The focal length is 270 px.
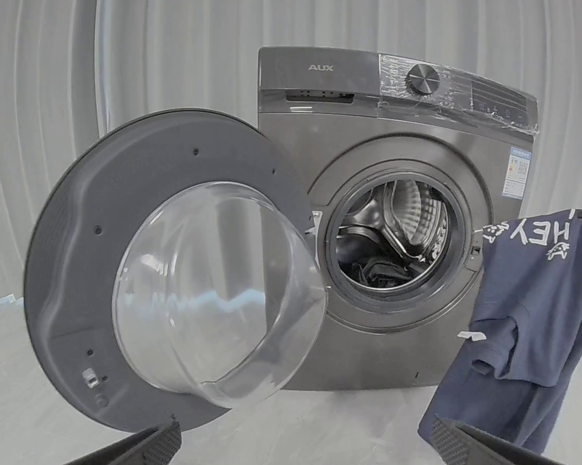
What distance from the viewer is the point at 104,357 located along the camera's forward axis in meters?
0.221

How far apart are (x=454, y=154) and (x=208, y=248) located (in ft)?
1.629

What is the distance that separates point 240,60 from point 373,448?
127.0 centimetres

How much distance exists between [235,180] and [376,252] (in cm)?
64.0

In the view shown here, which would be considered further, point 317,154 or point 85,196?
point 317,154

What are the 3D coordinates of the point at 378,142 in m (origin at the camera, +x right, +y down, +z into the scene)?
(0.163, -0.175, 0.490)

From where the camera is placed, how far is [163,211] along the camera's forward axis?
26.2 cm

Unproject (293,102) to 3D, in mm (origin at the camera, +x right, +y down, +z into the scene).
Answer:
(3, -235, 468)

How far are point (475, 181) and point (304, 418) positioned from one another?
71.6 cm

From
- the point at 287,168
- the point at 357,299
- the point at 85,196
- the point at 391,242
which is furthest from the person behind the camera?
the point at 391,242

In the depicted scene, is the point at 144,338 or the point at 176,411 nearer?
the point at 144,338

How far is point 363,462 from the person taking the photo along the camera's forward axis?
463 millimetres

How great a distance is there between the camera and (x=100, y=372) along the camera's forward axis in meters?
0.217

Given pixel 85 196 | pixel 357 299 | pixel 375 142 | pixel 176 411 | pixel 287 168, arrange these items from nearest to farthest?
pixel 85 196 < pixel 176 411 < pixel 287 168 < pixel 375 142 < pixel 357 299

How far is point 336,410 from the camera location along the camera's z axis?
0.617m

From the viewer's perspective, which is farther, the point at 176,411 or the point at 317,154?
the point at 317,154

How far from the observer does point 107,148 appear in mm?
219

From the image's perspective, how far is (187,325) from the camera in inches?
9.56

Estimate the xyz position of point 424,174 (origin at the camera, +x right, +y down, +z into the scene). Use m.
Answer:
(0.262, -0.123, 0.501)

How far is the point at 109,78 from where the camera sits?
0.879 m

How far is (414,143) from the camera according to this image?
19.18 inches

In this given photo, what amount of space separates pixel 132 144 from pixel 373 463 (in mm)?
746

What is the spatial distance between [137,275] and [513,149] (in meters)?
0.701
